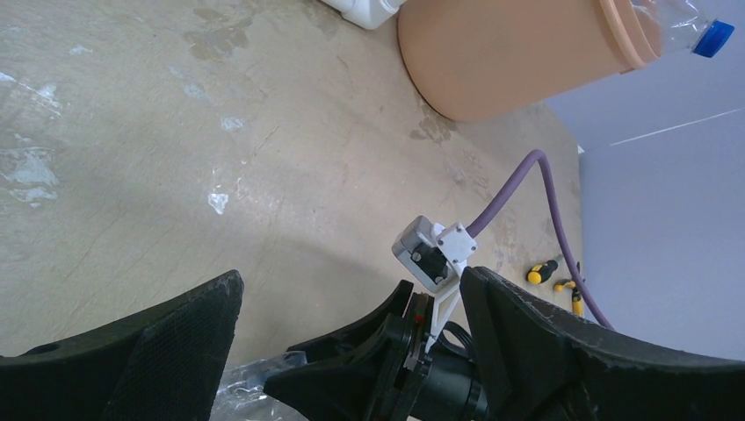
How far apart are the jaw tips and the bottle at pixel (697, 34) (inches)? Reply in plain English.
Right now, the bottle at pixel (697, 34) is 17.1 inches from the gripper tips.
